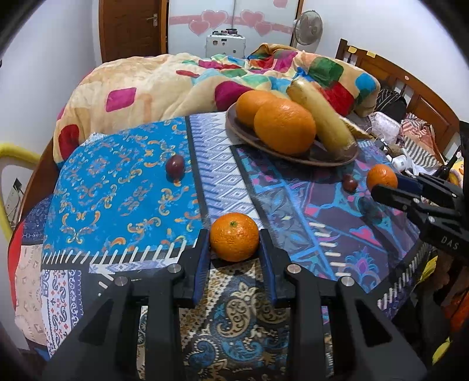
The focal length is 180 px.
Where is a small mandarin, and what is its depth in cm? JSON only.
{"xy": [234, 245], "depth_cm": 10.6}
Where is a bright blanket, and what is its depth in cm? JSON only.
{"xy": [164, 85], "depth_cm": 41.0}
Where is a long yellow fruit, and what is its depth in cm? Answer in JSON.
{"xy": [319, 117], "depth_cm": 17.2}
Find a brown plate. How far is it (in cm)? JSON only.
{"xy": [293, 160], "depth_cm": 17.1}
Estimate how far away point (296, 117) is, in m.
0.153
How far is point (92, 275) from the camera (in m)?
0.097
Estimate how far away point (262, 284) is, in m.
0.112
